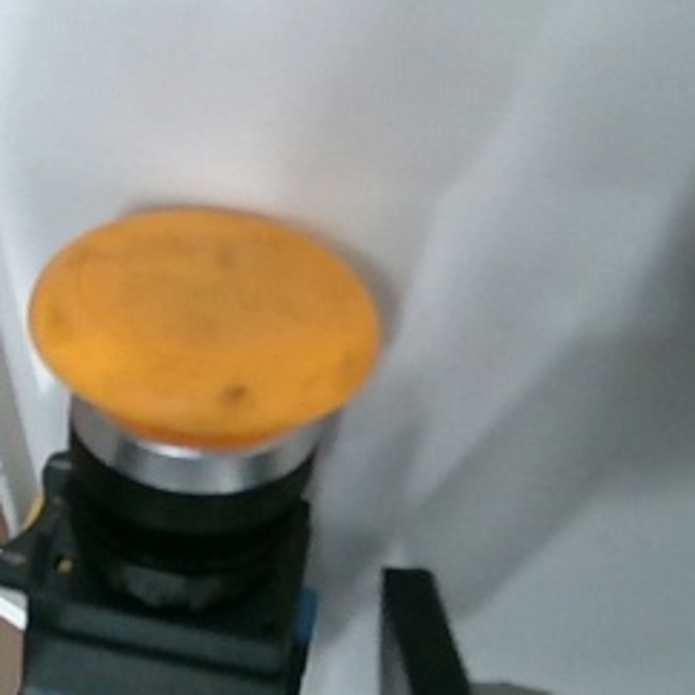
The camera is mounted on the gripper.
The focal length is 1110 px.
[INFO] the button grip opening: 1.2 inches
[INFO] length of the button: 1.7 inches
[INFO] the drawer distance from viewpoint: 4.9 inches
